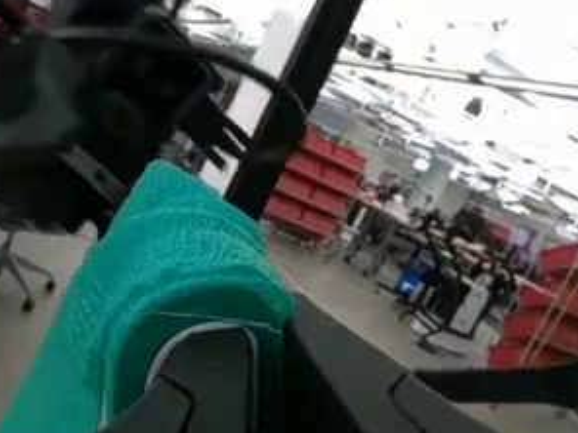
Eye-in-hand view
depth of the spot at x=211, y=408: 65 mm.
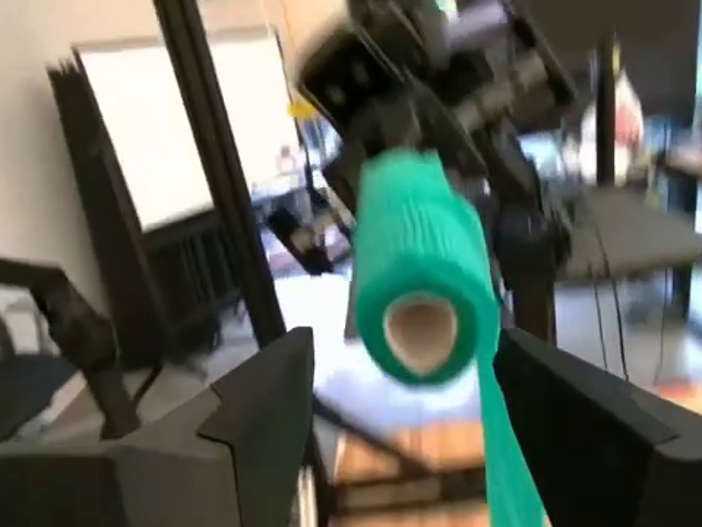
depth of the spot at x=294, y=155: 3245 mm.
